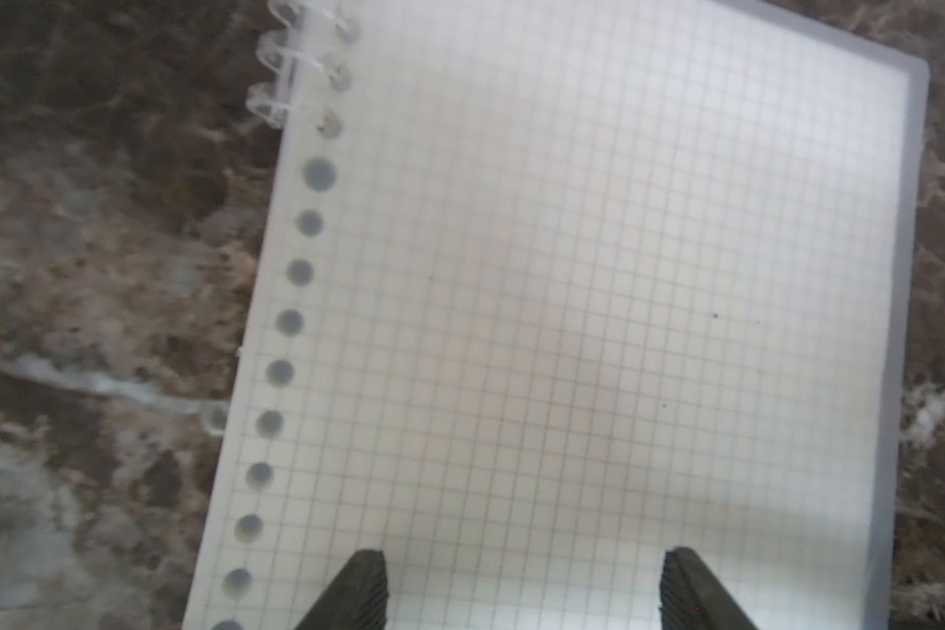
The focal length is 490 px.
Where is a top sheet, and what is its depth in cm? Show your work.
Location: (584, 281)
Opposite edges: (255, 283), (901, 363)
Size in the image = sqrt((901 - 255)^2 + (363 - 283)^2) = 651 px
Physical size ≈ 16.1 cm
Distance = focal length * physical size / size in the image = 490 * 16.1 / 651 = 12.1 cm
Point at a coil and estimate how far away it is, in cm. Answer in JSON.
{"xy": [281, 0], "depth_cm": 10.7}
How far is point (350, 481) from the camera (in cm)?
10.3
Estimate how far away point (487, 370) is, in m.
0.110
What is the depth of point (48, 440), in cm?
9.3
